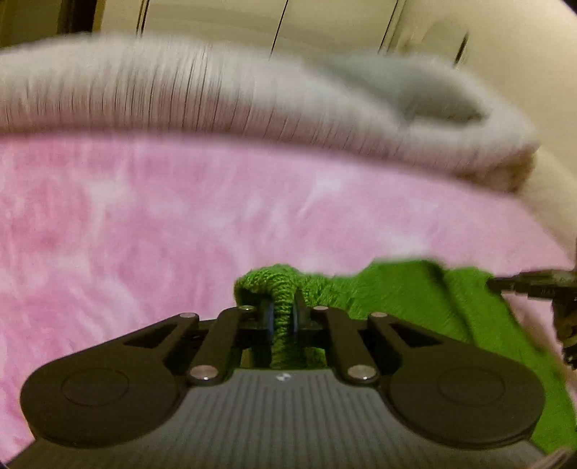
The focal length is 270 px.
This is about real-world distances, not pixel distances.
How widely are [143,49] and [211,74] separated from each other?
0.119 meters

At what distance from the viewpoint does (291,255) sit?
0.224 metres

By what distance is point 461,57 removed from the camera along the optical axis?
3.678ft

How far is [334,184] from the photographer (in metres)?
0.340

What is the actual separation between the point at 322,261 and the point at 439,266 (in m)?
0.120

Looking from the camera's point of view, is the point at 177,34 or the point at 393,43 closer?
the point at 177,34

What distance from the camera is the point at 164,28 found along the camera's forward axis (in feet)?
3.748

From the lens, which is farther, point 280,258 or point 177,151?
point 177,151

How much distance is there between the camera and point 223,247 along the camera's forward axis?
0.688ft

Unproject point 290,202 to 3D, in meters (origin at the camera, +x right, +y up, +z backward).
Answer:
(0.009, 0.030, -0.281)

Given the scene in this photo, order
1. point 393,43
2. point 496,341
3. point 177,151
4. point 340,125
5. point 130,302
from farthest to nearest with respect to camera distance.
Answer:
point 393,43 → point 340,125 → point 177,151 → point 496,341 → point 130,302

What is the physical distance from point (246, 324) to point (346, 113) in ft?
1.321

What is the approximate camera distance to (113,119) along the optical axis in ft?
0.954

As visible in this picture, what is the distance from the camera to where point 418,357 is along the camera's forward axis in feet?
0.201

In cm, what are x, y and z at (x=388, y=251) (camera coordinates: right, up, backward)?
(11.2, -2.2, -26.9)

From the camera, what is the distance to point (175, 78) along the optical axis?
0.294 metres

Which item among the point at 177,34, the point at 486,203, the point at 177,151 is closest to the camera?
the point at 177,151

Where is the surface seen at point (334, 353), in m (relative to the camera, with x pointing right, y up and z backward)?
(0.015, -0.035, -0.070)

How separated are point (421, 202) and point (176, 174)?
0.358 m

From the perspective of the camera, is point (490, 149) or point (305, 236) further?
point (490, 149)

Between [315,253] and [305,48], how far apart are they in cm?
181.6

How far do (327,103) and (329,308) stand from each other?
1.218 ft

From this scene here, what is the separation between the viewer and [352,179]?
0.366 m
